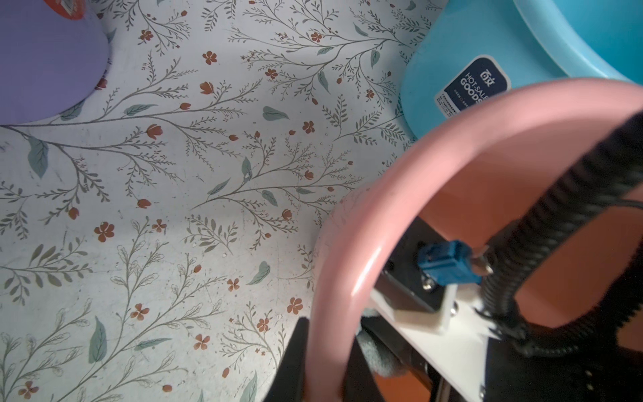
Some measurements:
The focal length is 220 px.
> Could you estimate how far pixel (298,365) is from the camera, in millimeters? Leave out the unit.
70
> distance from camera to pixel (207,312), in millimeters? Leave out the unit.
223
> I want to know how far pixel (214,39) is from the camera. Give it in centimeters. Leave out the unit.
28.1
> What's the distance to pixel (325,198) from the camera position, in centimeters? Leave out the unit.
27.6
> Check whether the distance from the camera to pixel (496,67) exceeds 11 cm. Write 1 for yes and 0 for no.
1
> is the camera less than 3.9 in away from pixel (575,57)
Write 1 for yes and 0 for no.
0
